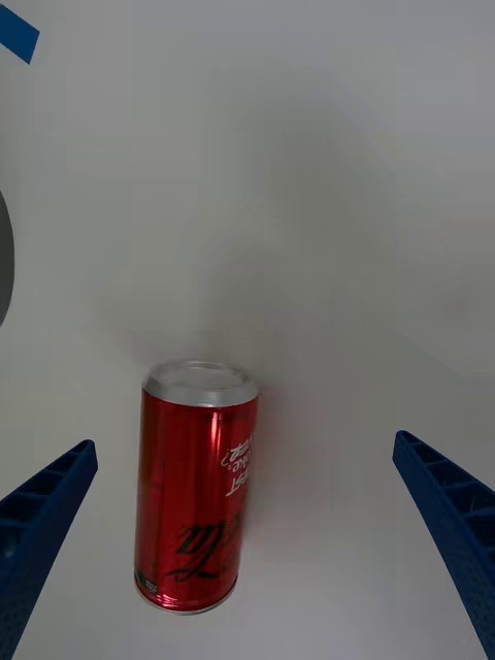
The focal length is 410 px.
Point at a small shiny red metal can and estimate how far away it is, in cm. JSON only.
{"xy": [197, 485], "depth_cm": 16.7}
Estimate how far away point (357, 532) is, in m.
0.187
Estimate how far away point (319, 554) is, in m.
0.197
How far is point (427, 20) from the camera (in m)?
0.150
